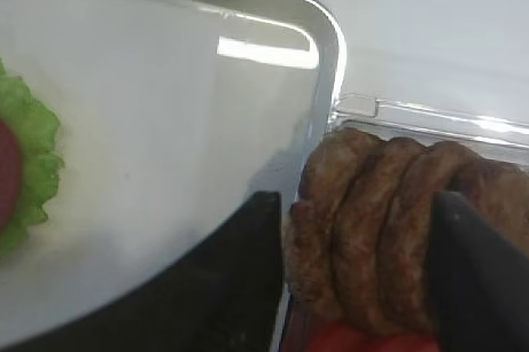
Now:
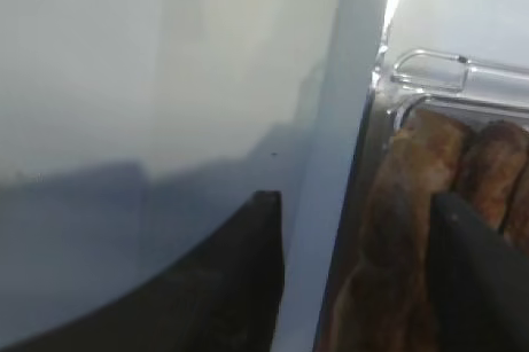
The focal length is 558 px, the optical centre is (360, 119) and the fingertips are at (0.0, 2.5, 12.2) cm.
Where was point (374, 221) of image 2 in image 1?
[304, 174]
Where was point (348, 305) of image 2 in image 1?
[288, 220]
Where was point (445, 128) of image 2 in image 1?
[358, 134]
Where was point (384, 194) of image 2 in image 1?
[311, 162]
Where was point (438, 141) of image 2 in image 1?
[350, 139]
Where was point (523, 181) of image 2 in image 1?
[410, 167]
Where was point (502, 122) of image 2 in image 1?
[403, 136]
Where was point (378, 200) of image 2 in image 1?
[307, 165]
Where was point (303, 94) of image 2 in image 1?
[295, 132]
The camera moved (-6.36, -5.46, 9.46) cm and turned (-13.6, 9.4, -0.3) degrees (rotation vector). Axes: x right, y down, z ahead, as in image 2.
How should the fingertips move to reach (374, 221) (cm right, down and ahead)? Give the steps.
Same point in image 1: (304, 174)
Lens distortion: small
Corrected for the turn = (304, 174) rotated by (13.6, -9.4, 0.3) degrees = (208, 40)
Disparity in y = 40 - 221 = -181 px
Pixels from centre = 40 - 119 = -79 px
Depth = (focal length · move down - pixels from centre · move ahead) / disparity = (558 · (-5.46) - (-79) · 9.46) / (-181) = (-3046.68 - (-747.34)) / (-181) = -2299.34 / (-181) = 12.7 cm
Right of the camera = (x - centre x) · depth / focal length = (374 - 360) · 12.7 / 558 = 0.3 cm
Down from the camera = (y - centre y) · depth / focal length = (221 - 119) · 12.7 / 558 = 2.3 cm
Offset = (right, down, depth) - fingertips = (0.3, 2.3, 12.7) - (0.0, 2.5, 12.2) = (0.3, -0.2, 0.5) cm
Between the fingers? yes
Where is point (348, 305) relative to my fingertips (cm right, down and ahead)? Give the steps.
Same point in image 1: (288, 220)
Lens distortion: small
Corrected for the turn = (288, 220) rotated by (13.6, -9.4, 0.3) degrees = (193, 87)
Disparity in y = 87 - 305 = -218 px
Pixels from centre = 87 - 119 = -32 px
Depth = (focal length · move down - pixels from centre · move ahead) / disparity = (558 · (-5.46) - (-32) · 9.46) / (-218) = (-3046.68 - (-302.72)) / (-218) = -2743.96 / (-218) = 12.6 cm
Right of the camera = (x - centre x) · depth / focal length = (348 - 360) · 12.6 / 558 = -0.3 cm
Down from the camera = (y - centre y) · depth / focal length = (305 - 119) · 12.6 / 558 = 4.2 cm
Offset = (right, down, depth) - fingertips = (-0.3, 4.2, 12.6) - (0.0, 2.5, 12.2) = (-0.3, 1.7, 0.4) cm
Between the fingers? maybe
